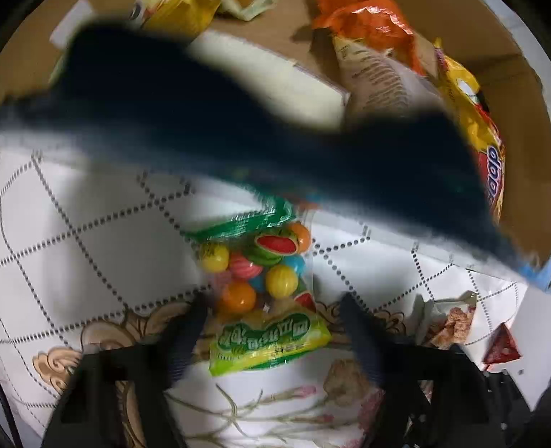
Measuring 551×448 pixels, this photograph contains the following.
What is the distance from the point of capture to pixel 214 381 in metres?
0.11

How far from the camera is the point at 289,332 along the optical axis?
10.4cm

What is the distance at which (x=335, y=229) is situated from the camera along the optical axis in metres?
0.14

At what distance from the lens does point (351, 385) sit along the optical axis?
13.4 centimetres

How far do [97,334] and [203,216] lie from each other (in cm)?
10.7

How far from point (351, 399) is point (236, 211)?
17.5 centimetres

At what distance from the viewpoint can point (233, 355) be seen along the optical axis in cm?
10.1

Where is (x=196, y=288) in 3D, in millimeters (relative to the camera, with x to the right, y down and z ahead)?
(-46, 38, 120)

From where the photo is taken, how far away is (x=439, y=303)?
0.15 m

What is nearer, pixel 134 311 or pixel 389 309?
pixel 134 311

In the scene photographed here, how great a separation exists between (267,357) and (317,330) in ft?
0.10

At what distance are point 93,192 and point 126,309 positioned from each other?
0.08 meters

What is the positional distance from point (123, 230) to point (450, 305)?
27.3cm

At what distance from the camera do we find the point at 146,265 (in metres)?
0.11

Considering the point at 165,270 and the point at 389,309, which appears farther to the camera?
the point at 389,309

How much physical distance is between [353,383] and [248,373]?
0.288 feet

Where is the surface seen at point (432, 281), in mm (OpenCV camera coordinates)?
(138, 48, 153)

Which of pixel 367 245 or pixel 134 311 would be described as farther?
pixel 367 245

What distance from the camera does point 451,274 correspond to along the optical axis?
0.521 ft

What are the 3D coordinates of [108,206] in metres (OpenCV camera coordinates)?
(-0.102, -0.012, 0.107)

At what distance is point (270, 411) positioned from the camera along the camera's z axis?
0.384 feet
